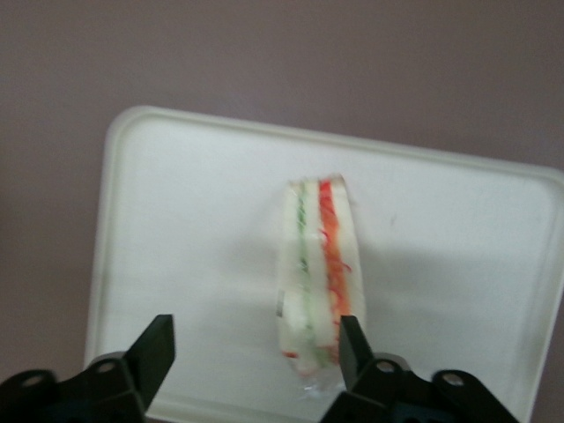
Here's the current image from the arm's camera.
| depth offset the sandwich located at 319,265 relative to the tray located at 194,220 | -4.5 centimetres |
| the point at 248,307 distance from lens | 29.1 centimetres |
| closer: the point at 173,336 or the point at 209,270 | The point at 173,336 |
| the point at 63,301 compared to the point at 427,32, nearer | The point at 427,32 |
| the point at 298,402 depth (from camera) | 29.6 centimetres |
